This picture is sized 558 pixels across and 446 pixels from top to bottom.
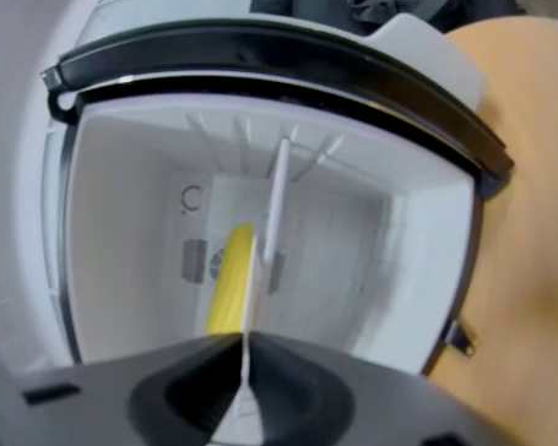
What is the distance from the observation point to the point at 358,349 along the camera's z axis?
279mm

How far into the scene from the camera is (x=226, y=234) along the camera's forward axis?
0.325 meters

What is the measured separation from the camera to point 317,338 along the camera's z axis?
35.2cm

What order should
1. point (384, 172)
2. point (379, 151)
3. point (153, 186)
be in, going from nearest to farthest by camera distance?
1. point (379, 151)
2. point (384, 172)
3. point (153, 186)

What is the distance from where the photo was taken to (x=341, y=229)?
13.79 inches

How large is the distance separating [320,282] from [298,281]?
4.4cm

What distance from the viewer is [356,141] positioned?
151 mm

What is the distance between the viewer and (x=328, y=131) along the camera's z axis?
144 millimetres

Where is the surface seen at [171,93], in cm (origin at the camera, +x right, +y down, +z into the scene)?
(-7.9, -10.5, 11.6)

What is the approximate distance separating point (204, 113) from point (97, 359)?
0.296 metres

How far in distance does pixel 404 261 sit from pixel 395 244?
3.2 cm

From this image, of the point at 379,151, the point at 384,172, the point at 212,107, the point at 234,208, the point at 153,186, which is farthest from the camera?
the point at 234,208

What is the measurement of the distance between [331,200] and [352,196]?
3.9cm

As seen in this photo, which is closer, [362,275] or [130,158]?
[130,158]

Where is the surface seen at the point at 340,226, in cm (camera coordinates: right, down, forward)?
(11.6, 0.5, 35.0)

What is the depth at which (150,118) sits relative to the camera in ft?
0.418

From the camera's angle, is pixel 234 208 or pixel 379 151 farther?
pixel 234 208

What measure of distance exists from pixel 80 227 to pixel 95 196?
3.5 cm

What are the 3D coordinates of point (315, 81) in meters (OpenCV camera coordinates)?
(0.027, -0.094, 0.110)

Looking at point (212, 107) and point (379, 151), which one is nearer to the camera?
point (212, 107)

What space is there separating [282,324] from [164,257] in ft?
0.890

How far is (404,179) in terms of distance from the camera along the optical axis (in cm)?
20.4

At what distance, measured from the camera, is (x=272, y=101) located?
0.128 meters
